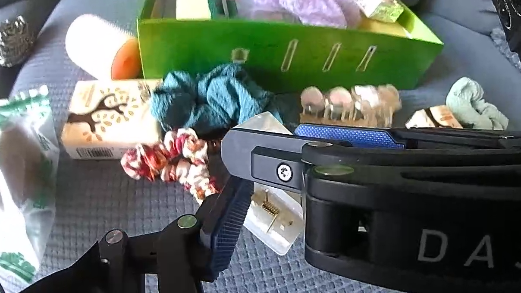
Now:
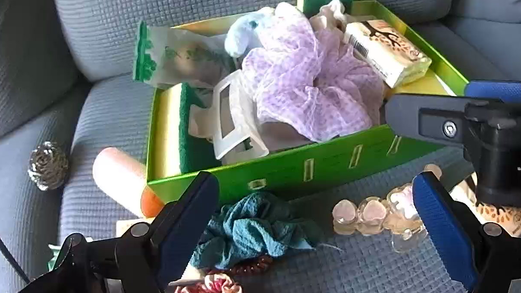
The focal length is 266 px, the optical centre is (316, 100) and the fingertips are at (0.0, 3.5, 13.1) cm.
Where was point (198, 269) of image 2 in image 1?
[161, 124]
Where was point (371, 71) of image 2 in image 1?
out of view
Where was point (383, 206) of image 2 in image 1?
[348, 95]
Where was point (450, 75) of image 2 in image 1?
[416, 29]
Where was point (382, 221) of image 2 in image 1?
[347, 107]
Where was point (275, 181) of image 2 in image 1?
[256, 59]
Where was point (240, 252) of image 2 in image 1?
[210, 113]
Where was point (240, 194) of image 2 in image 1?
[219, 62]
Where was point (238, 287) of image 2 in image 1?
[204, 143]
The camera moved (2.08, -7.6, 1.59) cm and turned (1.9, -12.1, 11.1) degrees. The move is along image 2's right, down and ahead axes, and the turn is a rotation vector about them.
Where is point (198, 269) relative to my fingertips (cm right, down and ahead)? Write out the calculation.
In image 1: (161, 124)
Lens distortion: too large to triangulate
Depth by eye ~ 14.0 cm
Right of the camera ~ -7.9 cm
Down from the camera ~ 11.3 cm
From the fingertips = (right, down, depth) - fingertips = (-7.9, 11.3, 14.0) - (0.0, 3.5, 13.1) = (-7.9, 7.8, 0.9) cm
Between the fingers? no
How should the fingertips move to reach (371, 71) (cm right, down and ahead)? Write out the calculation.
In image 1: out of view, so can't triangulate
Depth by eye ~ 22.2 cm
Right of the camera = (x - centre x) * depth / focal length = (371 - 316) * 22.2 / 266 = 4.6 cm
Down from the camera = (y - centre y) * depth / focal length = (71 - 100) * 22.2 / 266 = -2.4 cm
From the fingertips = (right, down, depth) - fingertips = (4.6, -2.4, 22.2) - (0.0, 3.5, 13.1) = (4.6, -5.9, 9.1) cm
Between the fingers? no
